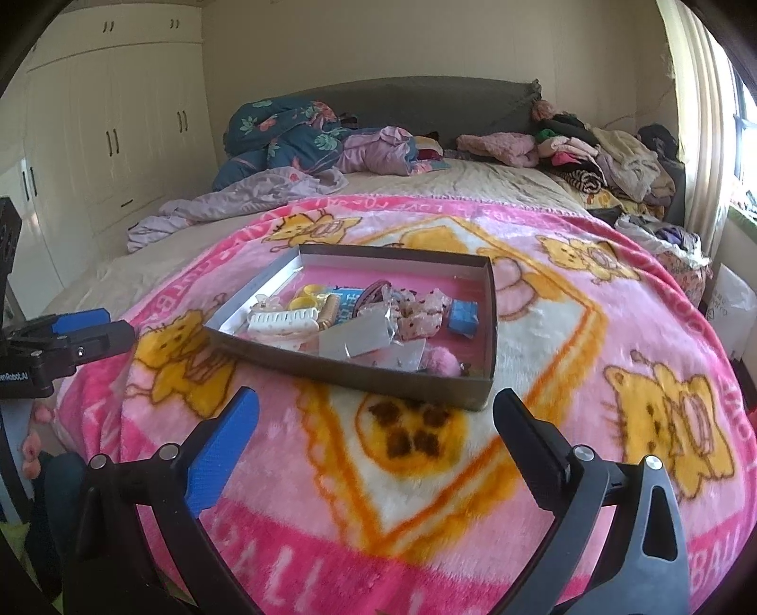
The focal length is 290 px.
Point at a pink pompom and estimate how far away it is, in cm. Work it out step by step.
Location: (440, 362)
Opposite edges: (421, 361), (459, 361)
Apparent size = 459 - 421 = 38 px
Real size ≈ 3.2 cm
Depth = focal length · real size / apparent size = 290 · 3.2 / 38 = 24.4 cm
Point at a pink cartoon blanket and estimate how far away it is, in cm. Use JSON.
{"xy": [324, 522], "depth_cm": 16.6}
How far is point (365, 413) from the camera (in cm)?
23.5
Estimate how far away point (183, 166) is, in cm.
200.6
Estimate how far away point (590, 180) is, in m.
1.11
